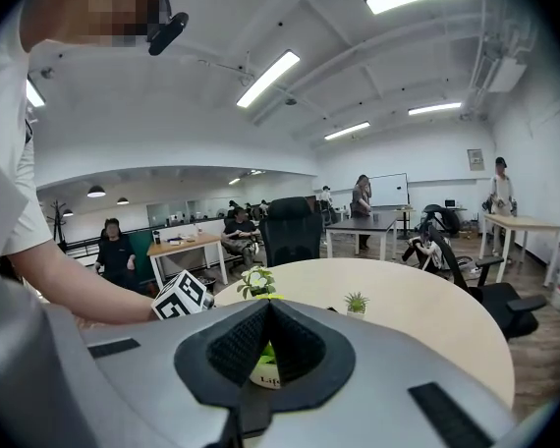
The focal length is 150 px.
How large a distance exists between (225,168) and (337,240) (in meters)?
3.62

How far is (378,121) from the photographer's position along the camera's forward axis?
347.7 centimetres

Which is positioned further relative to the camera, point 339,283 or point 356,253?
point 356,253

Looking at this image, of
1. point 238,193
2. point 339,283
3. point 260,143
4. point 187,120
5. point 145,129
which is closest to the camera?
point 339,283

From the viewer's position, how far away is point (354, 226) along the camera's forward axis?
6.236ft

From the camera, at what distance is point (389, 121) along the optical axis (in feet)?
10.74

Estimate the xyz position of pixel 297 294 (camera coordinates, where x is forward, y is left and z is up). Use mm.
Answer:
(602, -76, -301)

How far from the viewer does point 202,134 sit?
9.340 feet

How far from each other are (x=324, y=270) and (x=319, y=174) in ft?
18.41

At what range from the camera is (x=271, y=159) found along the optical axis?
4.16m

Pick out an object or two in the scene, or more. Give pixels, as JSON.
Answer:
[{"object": "pot", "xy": [266, 375]}]

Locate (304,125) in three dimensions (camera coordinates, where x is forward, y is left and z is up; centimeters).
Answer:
(414.4, -78.0, 306.6)

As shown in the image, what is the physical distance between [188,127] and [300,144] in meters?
3.71

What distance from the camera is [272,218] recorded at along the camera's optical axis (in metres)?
1.23

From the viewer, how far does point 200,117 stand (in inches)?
108.74

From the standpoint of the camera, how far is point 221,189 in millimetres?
7374

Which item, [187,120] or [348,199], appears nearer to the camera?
[187,120]

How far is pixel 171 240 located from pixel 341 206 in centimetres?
531.2
